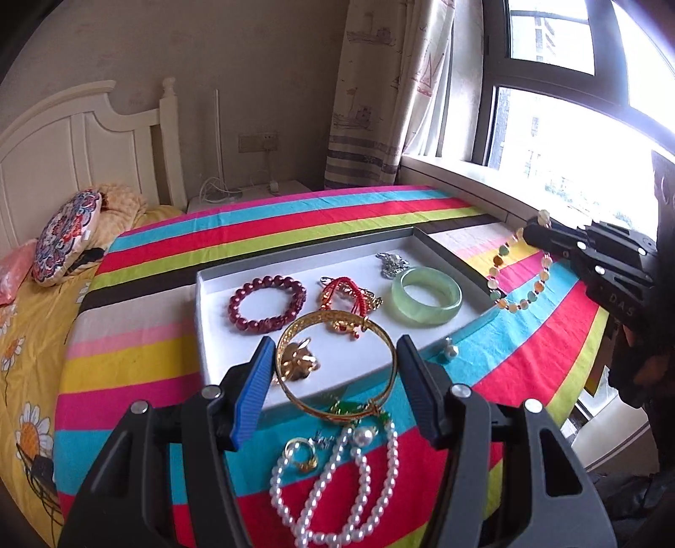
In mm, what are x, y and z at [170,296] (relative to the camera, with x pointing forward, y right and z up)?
(261, -195, -22)

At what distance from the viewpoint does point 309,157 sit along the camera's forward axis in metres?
1.15

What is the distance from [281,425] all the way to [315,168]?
1.23m

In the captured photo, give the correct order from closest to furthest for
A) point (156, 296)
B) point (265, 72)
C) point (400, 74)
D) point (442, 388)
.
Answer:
point (442, 388) → point (156, 296) → point (400, 74) → point (265, 72)

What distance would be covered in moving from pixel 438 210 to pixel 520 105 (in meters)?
0.75

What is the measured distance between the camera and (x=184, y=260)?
0.32 metres

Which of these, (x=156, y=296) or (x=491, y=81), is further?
(x=491, y=81)

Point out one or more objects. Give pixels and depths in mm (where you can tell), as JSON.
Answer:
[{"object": "red cord bracelet", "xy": [344, 288]}, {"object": "grey tray", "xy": [220, 321], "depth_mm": 233}, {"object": "pearl necklace", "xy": [338, 485]}, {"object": "silver charm", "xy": [392, 264], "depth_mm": 313}, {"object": "jade bangle", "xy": [426, 302]}, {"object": "gold bangle", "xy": [333, 315]}]

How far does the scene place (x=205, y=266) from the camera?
1.032 ft

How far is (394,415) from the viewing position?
170mm

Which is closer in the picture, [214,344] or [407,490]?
[407,490]

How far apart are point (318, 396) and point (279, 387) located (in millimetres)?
44

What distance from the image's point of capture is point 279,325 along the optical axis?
229mm

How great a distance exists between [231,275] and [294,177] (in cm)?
103.6

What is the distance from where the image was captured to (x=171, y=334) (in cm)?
21.7

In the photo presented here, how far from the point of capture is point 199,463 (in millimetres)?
43

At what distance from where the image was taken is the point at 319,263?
1.029 feet

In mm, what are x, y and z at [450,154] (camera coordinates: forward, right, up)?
(878, 451, 488)
